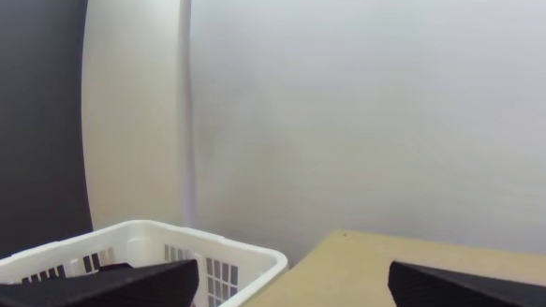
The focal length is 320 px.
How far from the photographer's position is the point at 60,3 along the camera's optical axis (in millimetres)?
915

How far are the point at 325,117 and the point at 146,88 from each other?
530 millimetres

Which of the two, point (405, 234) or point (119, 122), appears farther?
point (119, 122)

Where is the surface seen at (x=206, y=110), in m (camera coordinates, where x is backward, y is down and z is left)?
(-0.794, -0.108, 0.166)

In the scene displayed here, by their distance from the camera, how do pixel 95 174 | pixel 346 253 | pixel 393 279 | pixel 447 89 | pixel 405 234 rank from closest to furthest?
pixel 393 279 → pixel 346 253 → pixel 447 89 → pixel 405 234 → pixel 95 174

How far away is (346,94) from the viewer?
2.078ft

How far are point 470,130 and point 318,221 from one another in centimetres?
37.2

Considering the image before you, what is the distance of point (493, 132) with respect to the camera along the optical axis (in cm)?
50.4

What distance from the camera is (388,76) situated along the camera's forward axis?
590 millimetres

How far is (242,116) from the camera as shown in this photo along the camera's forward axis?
0.747 metres

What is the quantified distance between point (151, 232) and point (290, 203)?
1.048 ft

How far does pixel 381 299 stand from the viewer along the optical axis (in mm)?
342

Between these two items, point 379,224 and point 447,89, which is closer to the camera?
point 447,89

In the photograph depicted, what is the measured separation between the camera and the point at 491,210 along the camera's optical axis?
512 millimetres

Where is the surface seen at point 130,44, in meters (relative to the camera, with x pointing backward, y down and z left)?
(-0.892, -0.344, 0.439)

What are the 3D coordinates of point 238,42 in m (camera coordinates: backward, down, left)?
(-0.731, -0.263, 0.083)

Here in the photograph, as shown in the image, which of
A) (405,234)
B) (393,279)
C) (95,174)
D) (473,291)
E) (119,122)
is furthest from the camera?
(95,174)

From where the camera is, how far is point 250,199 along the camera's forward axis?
2.501ft

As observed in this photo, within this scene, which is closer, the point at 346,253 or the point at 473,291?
the point at 473,291

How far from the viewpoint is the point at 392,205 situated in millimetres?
612

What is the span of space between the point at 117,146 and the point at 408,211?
87.4 centimetres

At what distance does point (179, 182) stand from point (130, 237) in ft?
0.732

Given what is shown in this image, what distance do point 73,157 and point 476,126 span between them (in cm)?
125.4
